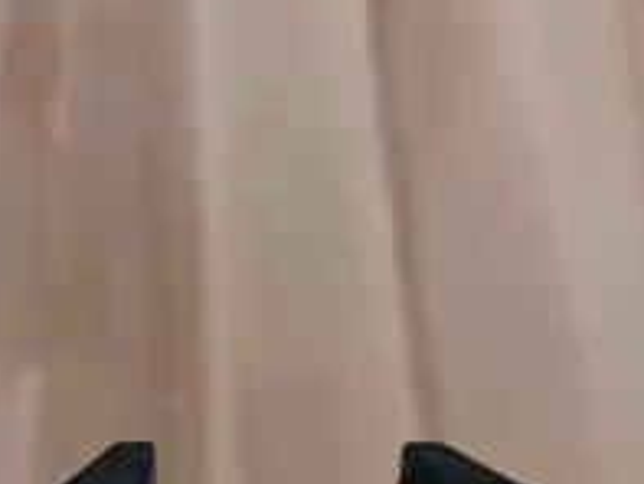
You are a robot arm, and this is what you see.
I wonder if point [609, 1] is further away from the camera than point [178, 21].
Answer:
Yes.
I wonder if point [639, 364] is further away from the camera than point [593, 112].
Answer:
No.
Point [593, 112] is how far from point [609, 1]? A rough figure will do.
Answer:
Around 2 in.
